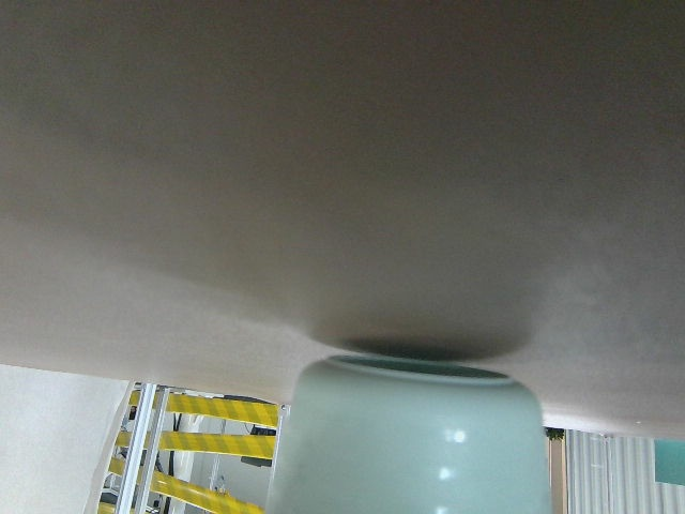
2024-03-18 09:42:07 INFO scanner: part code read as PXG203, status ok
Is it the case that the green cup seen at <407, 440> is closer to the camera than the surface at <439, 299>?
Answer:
no
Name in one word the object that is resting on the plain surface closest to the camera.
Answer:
Cup
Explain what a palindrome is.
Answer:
A palindrome is a word or phrase that reads the same forwards and backwards.
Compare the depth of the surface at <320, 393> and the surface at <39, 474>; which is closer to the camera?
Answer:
the surface at <320, 393>
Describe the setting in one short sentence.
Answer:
It is an indoor space with a metal frame and yellow striped bands in the background.
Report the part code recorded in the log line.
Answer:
PXG203
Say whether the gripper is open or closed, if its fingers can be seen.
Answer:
Can't tell, no fingers visible
